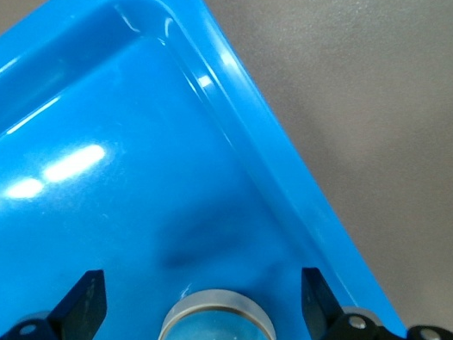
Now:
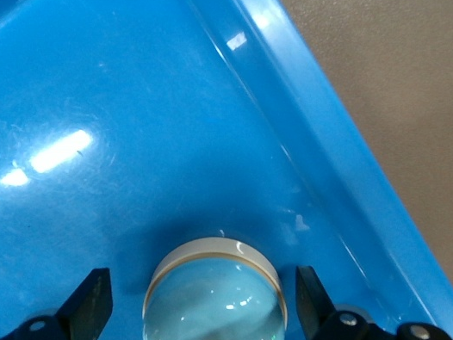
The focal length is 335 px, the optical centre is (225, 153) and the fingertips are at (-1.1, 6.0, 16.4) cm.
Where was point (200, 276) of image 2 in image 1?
[205, 326]
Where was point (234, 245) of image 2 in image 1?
[233, 298]
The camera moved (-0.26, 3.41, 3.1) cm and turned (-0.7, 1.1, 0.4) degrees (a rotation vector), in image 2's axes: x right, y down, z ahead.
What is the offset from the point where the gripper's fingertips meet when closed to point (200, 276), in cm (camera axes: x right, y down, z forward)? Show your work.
In image 1: (205, 326)
Lens distortion: small
Without the rotation = (205, 326) rotated by (0.7, -1.1, -0.4) degrees = (200, 321)
Parallax in y = 321 - 276 = 45 px
Pixels from centre = 321 - 153 = 168 px
Depth = (focal length × move down - pixels from centre × move ahead) / parallax = (335 × 3.41 - 168 × 3.1) / 45 = (1142.35 - 520.8) / 45 = 621.55 / 45 = 13.8 cm
Right of the camera = (x - centre x) × depth / focal length = (200 - 225) × 13.8 / 335 = -1.0 cm
Down from the camera = (y - centre y) × depth / focal length = (276 - 153) × 13.8 / 335 = 5.1 cm
Offset = (right, down, depth) - fingertips = (-1.0, 5.1, 13.8) - (-1.1, 6.0, 16.4) = (0.1, -0.9, -2.6) cm
Is that point where the fingertips would close? maybe
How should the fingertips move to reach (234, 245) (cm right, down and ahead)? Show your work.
In image 1: (233, 298)
Lens distortion: small
Without the rotation = (233, 298) rotated by (0.7, -1.1, -0.4) degrees = (228, 293)
Parallax in y = 293 - 245 = 48 px
Pixels from centre = 293 - 153 = 140 px
Depth = (focal length × move down - pixels from centre × move ahead) / parallax = (335 × 3.41 - 140 × 3.1) / 48 = (1142.35 - 434) / 48 = 708.35 / 48 = 14.8 cm
Right of the camera = (x - centre x) × depth / focal length = (234 - 225) × 14.8 / 335 = 0.4 cm
Down from the camera = (y - centre y) × depth / focal length = (245 - 153) × 14.8 / 335 = 4.1 cm
Offset = (right, down, depth) - fingertips = (0.4, 4.1, 14.8) - (-1.1, 6.0, 16.4) = (1.5, -1.9, -1.6) cm
Is that point where the fingertips would close? no
